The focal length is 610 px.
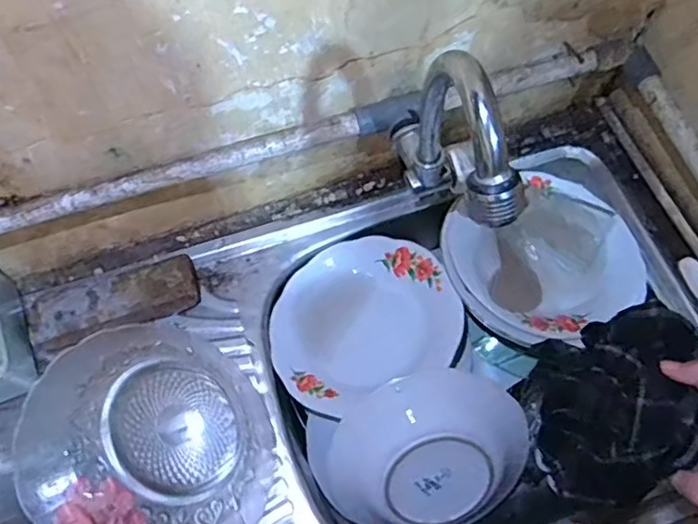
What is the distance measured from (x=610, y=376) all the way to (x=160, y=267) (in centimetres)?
45.4

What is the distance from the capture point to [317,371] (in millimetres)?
656

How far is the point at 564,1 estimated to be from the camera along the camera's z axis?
58.1cm

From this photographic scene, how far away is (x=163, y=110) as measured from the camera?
527 mm

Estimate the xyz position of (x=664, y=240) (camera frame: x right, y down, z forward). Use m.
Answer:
(0.358, -0.025, 0.690)

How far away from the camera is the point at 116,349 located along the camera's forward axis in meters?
0.509

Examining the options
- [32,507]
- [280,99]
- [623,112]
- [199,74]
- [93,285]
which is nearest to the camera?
[32,507]

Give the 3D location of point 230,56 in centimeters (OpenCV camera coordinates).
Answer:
(-9.8, -16.9, 50.1)

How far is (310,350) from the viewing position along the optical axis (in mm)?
671

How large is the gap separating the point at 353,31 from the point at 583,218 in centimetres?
35.2

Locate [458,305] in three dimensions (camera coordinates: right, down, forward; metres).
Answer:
(0.114, 0.045, 0.632)

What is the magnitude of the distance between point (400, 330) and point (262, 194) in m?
0.218

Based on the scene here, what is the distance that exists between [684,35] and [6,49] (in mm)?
617

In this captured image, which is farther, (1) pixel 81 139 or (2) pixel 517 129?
(2) pixel 517 129

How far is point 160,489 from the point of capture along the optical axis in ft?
1.527

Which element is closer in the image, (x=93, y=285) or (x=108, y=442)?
(x=108, y=442)

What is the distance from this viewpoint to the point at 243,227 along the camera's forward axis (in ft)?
2.317

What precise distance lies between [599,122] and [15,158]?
0.645m

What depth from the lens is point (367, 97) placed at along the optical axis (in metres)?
0.600

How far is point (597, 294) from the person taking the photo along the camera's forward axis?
66.1 cm

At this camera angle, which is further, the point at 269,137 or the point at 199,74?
the point at 269,137

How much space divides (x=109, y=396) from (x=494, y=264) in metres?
0.422

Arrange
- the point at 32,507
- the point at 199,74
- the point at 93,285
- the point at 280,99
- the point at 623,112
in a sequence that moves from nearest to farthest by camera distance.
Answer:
the point at 32,507
the point at 199,74
the point at 280,99
the point at 93,285
the point at 623,112
